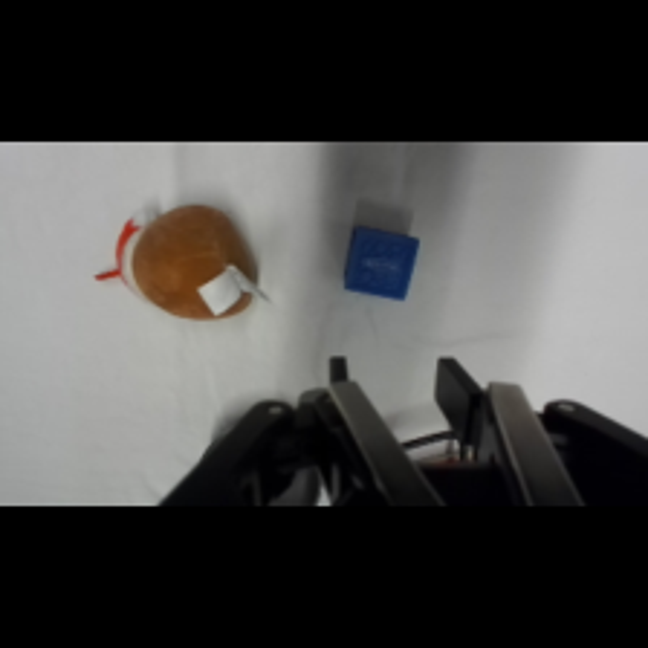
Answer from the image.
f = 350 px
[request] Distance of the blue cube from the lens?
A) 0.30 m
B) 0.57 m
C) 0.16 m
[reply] A) 0.30 m
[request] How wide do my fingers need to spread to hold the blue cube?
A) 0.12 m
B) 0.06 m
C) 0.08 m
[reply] B) 0.06 m
